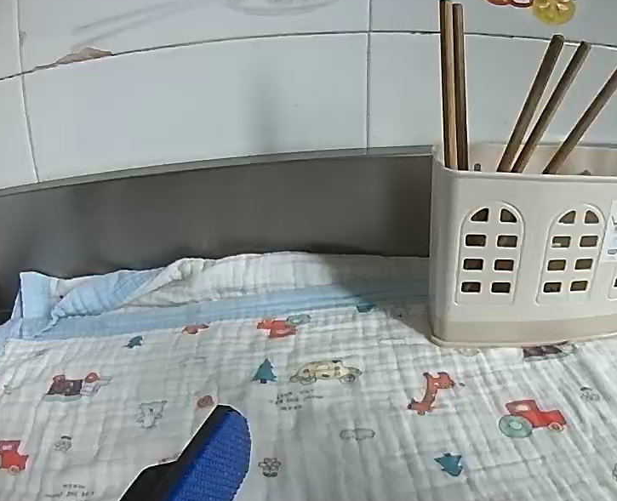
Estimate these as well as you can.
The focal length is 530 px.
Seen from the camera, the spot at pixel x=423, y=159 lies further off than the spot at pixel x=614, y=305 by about 9.7 centimetres.
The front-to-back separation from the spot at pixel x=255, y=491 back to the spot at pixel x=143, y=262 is 20.6 centimetres.
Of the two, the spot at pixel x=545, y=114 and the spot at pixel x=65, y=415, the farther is the spot at pixel x=65, y=415.
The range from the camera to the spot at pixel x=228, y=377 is 37.9 centimetres.
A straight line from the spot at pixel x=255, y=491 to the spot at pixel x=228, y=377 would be 10.8 centimetres long.
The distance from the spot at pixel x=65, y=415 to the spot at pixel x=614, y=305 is 43.6 centimetres.
